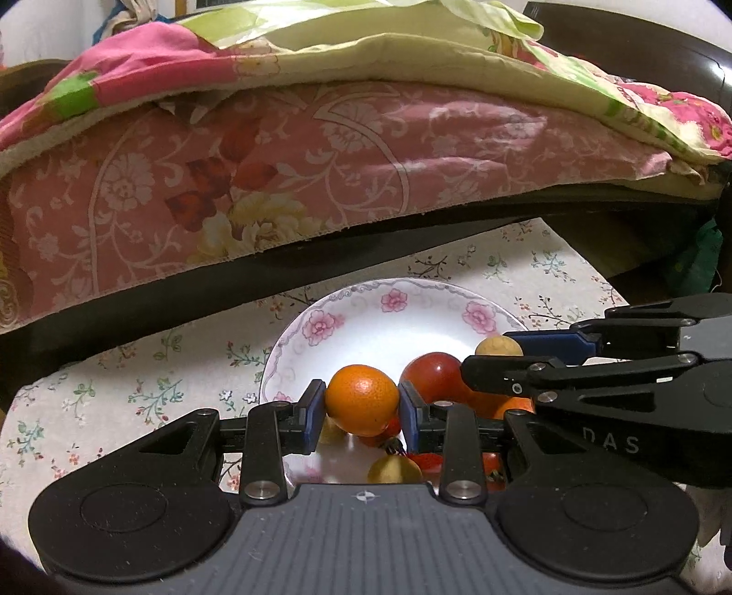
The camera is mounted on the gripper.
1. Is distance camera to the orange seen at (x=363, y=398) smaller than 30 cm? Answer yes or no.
yes
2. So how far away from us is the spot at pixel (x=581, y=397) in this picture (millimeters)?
92 mm
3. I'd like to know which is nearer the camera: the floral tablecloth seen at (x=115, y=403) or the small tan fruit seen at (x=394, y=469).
the small tan fruit
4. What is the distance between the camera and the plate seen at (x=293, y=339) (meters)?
0.215 m
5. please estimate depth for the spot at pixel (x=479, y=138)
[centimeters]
25.7 cm
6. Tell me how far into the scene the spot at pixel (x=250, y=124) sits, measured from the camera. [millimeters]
198 mm
